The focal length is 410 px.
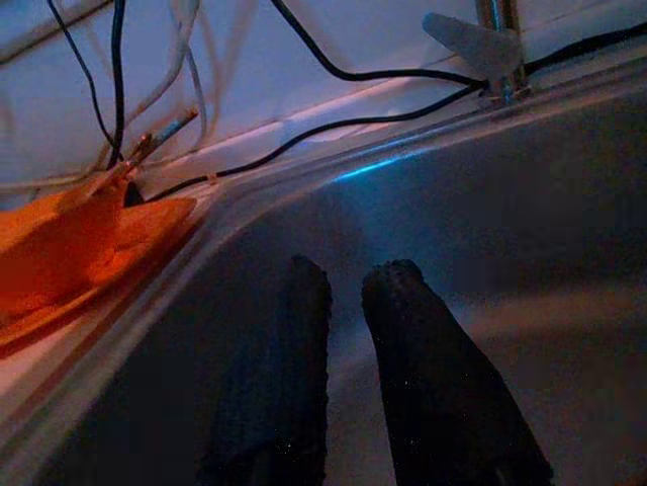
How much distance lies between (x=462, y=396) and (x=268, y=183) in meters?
0.320

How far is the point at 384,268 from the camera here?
0.325 feet

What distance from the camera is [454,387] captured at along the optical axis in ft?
0.203

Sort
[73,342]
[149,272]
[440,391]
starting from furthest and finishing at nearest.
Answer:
[149,272] > [73,342] > [440,391]

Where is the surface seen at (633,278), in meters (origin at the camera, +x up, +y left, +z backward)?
(-0.033, -0.240, -0.307)

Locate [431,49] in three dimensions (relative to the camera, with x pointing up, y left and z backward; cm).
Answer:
(16.9, -9.9, -36.2)

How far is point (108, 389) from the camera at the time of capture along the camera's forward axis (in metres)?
0.197

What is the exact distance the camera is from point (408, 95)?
37.3 cm

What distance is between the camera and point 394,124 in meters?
0.374

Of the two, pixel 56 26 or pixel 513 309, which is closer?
pixel 513 309

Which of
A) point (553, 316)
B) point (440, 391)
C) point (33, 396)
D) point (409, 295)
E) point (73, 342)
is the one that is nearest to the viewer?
point (440, 391)

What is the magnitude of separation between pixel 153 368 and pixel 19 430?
0.062 metres

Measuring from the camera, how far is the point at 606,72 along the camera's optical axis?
284 mm

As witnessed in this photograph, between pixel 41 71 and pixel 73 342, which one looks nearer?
pixel 73 342

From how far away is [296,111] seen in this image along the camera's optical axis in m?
0.422

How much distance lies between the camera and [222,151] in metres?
0.446

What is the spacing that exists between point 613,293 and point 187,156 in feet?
1.428

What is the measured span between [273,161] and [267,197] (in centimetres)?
9.5

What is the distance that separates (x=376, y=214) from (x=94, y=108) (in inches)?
13.44

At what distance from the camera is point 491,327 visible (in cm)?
34.4

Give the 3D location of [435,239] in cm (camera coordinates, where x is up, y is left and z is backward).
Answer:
(-0.2, -9.4, -33.3)

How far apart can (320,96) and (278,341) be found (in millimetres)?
374

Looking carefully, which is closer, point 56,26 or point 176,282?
point 176,282
